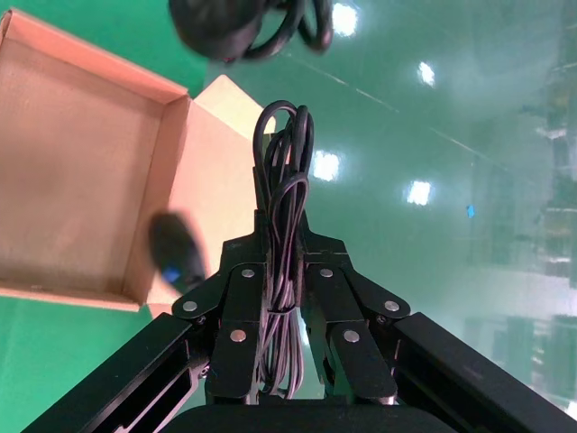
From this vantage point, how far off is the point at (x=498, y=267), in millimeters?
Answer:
It's roughly 1103 millimeters from the lens.
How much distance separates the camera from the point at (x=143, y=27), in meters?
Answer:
The depth is 0.452 meters.
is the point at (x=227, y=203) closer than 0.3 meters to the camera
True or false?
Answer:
false
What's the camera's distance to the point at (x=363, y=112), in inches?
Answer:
About 28.9 inches from the camera.
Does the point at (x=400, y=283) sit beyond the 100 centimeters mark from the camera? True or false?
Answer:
false
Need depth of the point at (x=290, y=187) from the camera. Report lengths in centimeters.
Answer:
Around 13.6 centimeters.
